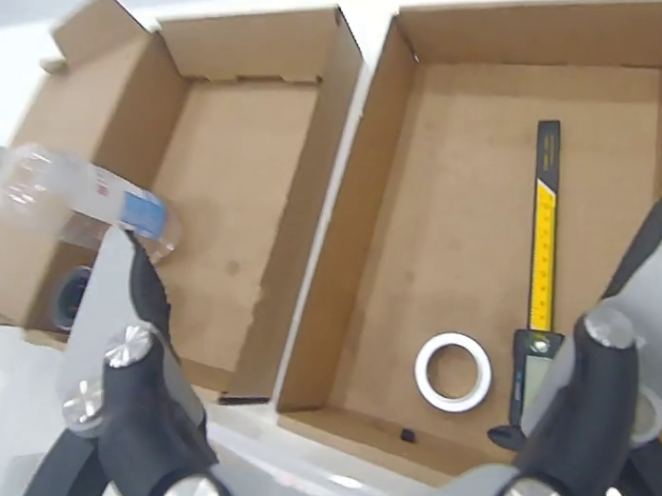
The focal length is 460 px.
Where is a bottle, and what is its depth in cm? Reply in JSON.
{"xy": [44, 189], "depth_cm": 31.3}
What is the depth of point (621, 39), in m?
0.332
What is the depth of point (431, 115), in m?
0.392
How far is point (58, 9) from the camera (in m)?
2.353
